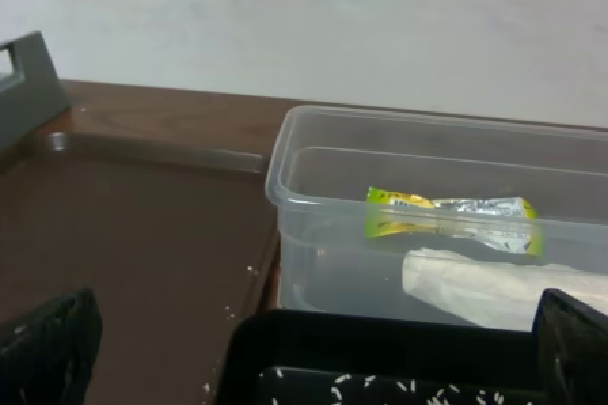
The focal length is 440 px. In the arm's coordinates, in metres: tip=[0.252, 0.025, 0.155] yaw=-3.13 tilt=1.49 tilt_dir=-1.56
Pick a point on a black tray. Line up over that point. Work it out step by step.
Black tray: at (396, 336)
Spot straight below the gripper: below the image
Error right in the image ≈ 0.050 m
Error up in the image ≈ 0.109 m
Image right, in the arm's axes = (cos(yaw), sin(yaw)) = (cos(-3.13), sin(-3.13)) = (-1.000, -0.012)
Image up, in the arm's axes = (-sin(yaw), cos(yaw)) = (0.012, -1.000)
Move = error right × image right + error up × image up = 0.050 × (-1.000, -0.012) + 0.109 × (0.012, -1.000) = (-0.049, -0.110) m
New position = tip + move = (0.252, 0.025) + (-0.049, -0.110) = (0.203, -0.085) m
Length of the move = √((-0.049)² + (-0.110)²) = 0.120 m
Lined up before moving (within 0.02 m)? 0.120 ≥ 0.02, so no
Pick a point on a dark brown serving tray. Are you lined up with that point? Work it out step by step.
Dark brown serving tray: at (99, 222)
Spot straight below the gripper: below the image
Error right in the image ≈ -0.179 m
Error up in the image ≈ 0.233 m
Image right, in the arm's axes = (cos(yaw), sin(yaw)) = (cos(-3.13), sin(-3.13)) = (-1.000, -0.012)
Image up, in the arm's axes = (-sin(yaw), cos(yaw)) = (0.012, -1.000)
Move = error right × image right + error up × image up = -0.179 × (-1.000, -0.012) + 0.233 × (0.012, -1.000) = (0.182, -0.231) m
New position = tip + move = (0.252, 0.025) + (0.182, -0.231) = (0.434, -0.206) m
Length of the move = √(0.182² + (-0.231)²) = 0.294 m
Lined up (within 0.02 m)? 0.294 ≥ 0.02, so no
